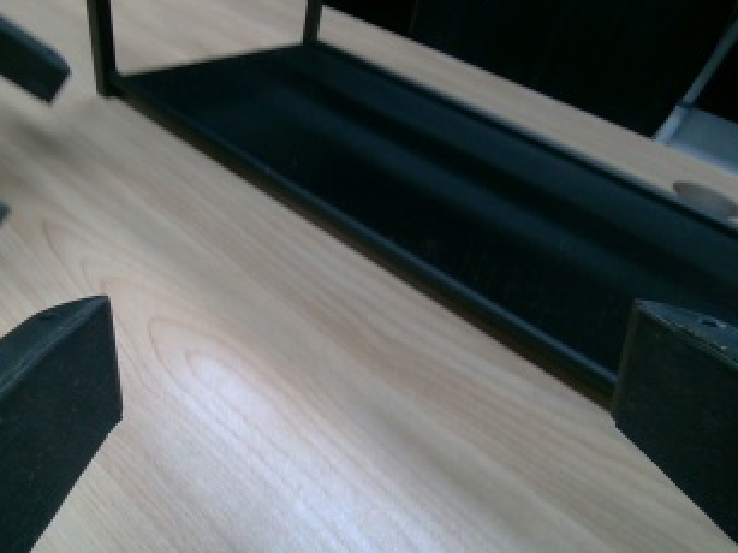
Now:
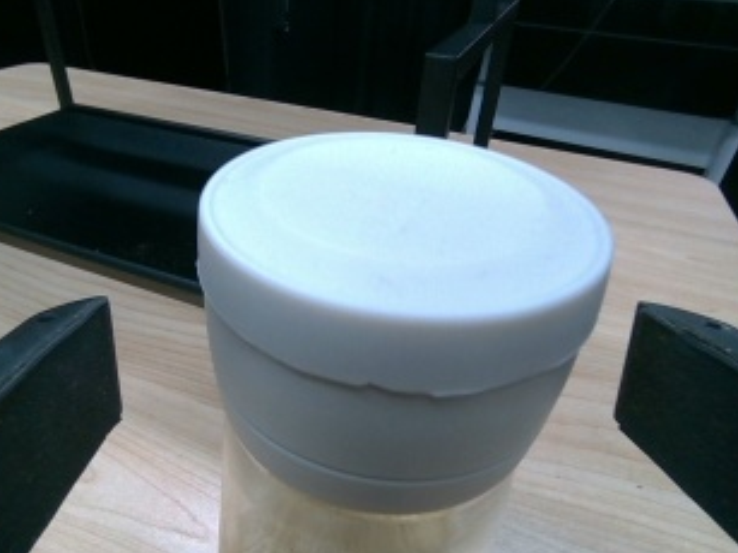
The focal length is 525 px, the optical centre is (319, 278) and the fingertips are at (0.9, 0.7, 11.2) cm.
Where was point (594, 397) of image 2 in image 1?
out of view
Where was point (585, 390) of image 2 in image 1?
out of view
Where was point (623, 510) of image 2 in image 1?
out of view
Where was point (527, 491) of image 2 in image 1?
out of view
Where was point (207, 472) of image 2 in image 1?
out of view
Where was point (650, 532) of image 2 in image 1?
out of view
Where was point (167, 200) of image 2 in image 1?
[444, 187]
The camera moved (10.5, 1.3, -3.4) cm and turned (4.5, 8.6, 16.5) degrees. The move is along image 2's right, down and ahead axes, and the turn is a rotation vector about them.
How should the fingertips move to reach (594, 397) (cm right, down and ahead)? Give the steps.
In image 1: out of view, so can't triangulate
Estimated depth ≈ 23.3 cm
Right of the camera ≈ 12.4 cm
Down from the camera ≈ 5.4 cm
Offset = (right, down, depth) − fingertips = (12.4, 5.4, 23.3) − (0.9, 0.7, 11.2) = (11.5, 4.7, 12.1) cm
Between the fingers? no
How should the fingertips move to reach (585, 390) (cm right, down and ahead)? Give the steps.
In image 1: out of view, so can't triangulate
Estimated depth ≈ 23.6 cm
Right of the camera ≈ 12.1 cm
Down from the camera ≈ 5.1 cm
Offset = (right, down, depth) − fingertips = (12.1, 5.1, 23.6) − (0.9, 0.7, 11.2) = (11.2, 4.4, 12.4) cm
Between the fingers? no
